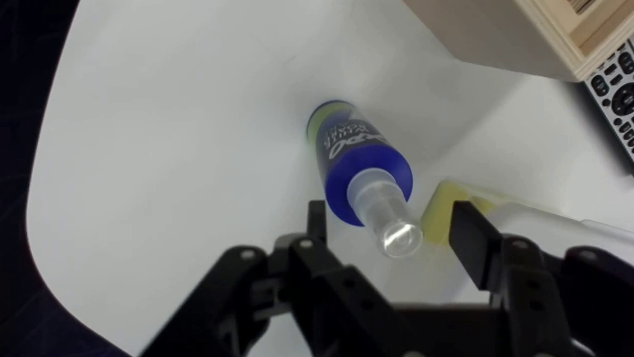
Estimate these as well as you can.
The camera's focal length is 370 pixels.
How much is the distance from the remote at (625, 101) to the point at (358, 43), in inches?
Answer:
9.9
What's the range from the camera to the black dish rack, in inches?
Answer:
black dish rack not found
